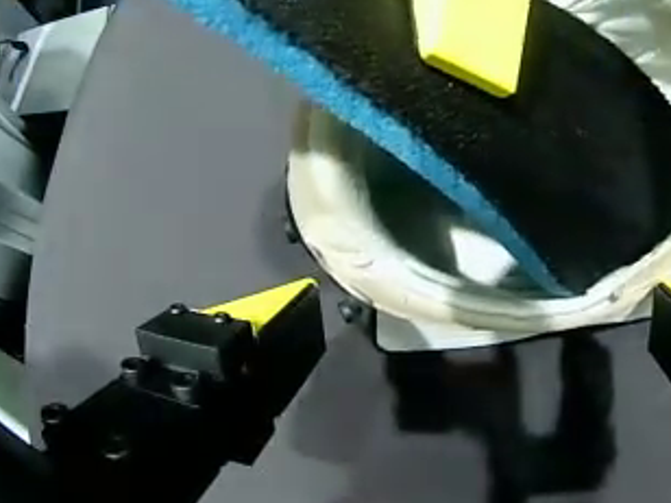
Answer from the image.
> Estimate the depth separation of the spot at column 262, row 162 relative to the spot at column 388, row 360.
42 millimeters
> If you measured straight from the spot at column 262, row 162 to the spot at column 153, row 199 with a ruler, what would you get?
77 millimeters
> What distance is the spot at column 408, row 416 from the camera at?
194 millimeters
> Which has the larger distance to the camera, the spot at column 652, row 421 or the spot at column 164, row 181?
the spot at column 164, row 181
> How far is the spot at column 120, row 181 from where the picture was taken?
276 millimeters
